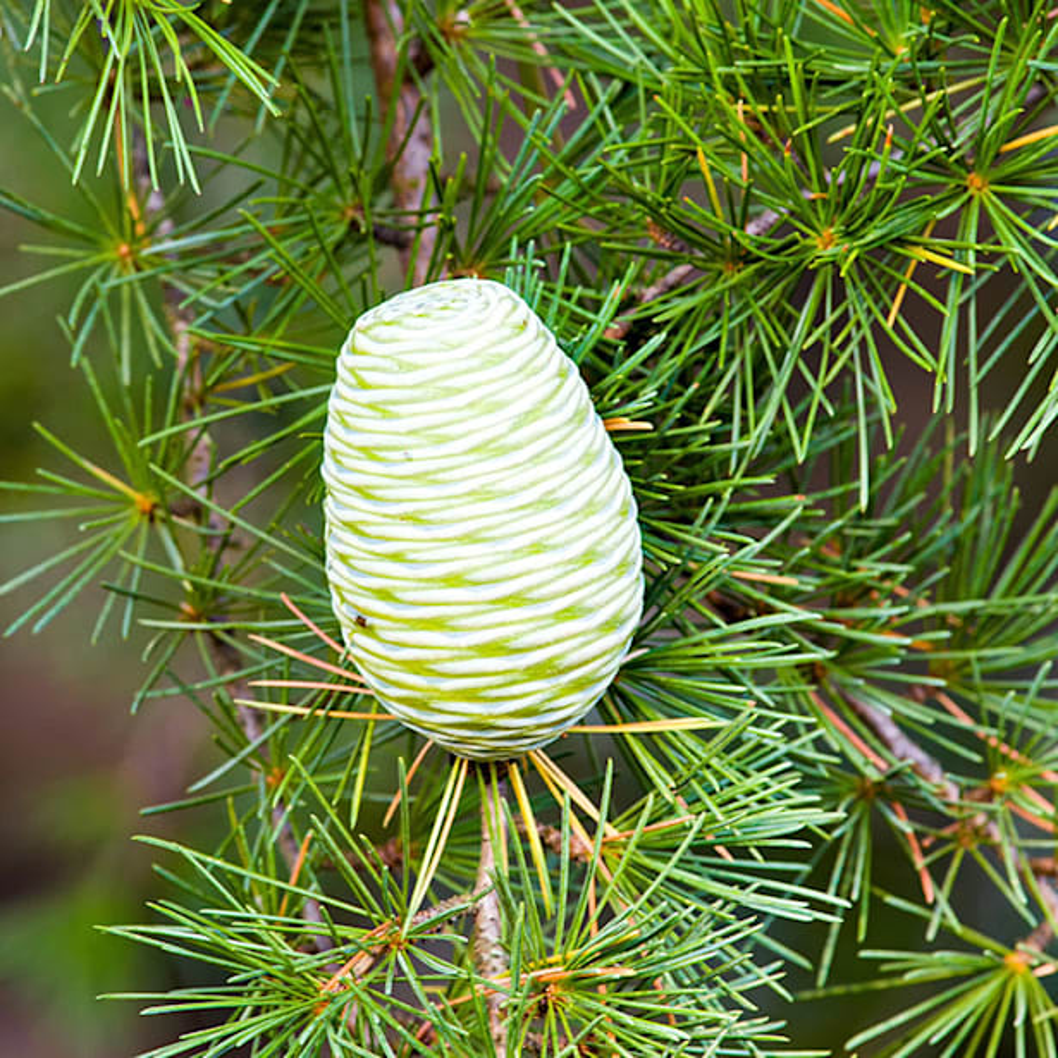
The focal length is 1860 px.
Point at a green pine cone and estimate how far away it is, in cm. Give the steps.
Position in the image: (475, 520)
Edge pixels: (437, 282), (516, 750)
Apparent size = sqrt((516 - 437)**2 + (750 - 282)**2) = 475 px
Real size ~ 7.6 cm
Distance = focal length * real size / apparent size = 1860 * 7.6 / 475 = 29.8 cm
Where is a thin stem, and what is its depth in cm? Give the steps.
Position in the image: (212, 516)
Edge pixels: (136, 138), (322, 950)
Apparent size = sqrt((322 - 136)**2 + (950 - 138)**2) = 833 px
Real size ~ 18.4 cm
Distance = focal length * real size / apparent size = 1860 * 18.4 / 833 = 41.1 cm
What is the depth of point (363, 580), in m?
0.302
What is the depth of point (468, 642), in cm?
29.7
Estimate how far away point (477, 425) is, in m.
0.295
